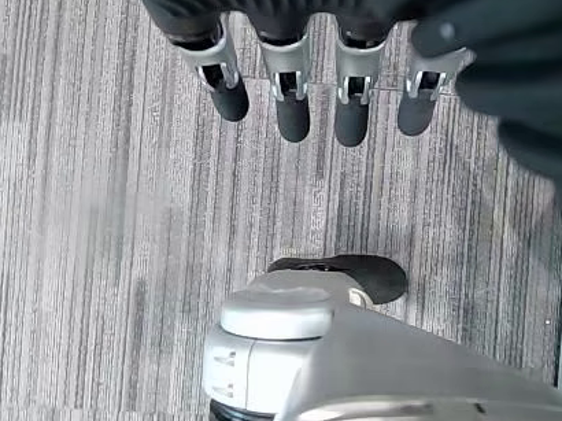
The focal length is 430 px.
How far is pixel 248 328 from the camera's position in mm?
262

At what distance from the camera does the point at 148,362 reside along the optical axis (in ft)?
1.99

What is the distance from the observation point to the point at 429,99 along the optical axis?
0.14 metres

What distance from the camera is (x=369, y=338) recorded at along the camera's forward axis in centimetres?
17.8

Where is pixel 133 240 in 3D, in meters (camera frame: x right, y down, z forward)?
(-0.194, 0.039, 0.605)

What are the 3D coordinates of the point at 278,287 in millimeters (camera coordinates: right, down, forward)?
(-1, 53, 303)

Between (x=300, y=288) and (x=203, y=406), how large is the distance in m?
0.38

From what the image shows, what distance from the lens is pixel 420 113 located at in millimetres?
149

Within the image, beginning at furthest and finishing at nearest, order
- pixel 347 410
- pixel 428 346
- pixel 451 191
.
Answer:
pixel 451 191 > pixel 428 346 > pixel 347 410

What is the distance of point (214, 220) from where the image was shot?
58.6 cm

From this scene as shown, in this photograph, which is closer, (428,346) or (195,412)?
(428,346)

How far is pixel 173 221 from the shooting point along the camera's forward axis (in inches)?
23.44

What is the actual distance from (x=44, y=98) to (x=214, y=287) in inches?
13.40

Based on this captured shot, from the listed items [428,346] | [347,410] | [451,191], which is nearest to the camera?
[347,410]

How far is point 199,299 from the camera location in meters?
0.59

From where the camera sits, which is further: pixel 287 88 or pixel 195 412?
pixel 195 412

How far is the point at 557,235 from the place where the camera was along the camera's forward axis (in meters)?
0.52

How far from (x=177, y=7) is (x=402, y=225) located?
1.604 feet

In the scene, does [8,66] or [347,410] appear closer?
[347,410]

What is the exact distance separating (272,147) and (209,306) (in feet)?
0.74

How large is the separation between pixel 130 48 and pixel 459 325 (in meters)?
0.56

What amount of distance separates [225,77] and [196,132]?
1.428 ft

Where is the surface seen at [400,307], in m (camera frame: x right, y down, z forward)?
(0.156, 0.126, 0.546)
